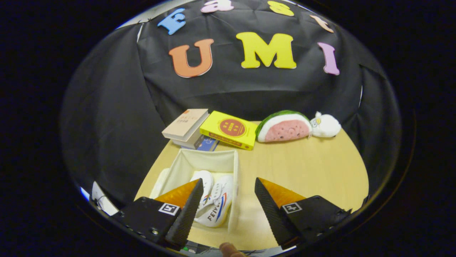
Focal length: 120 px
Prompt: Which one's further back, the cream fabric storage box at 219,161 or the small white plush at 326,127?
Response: the small white plush

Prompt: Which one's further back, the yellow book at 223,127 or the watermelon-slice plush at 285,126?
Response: the yellow book

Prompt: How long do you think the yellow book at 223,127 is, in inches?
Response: about 10.6 in

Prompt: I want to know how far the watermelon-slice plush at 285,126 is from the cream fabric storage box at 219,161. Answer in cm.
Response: about 34.2 cm

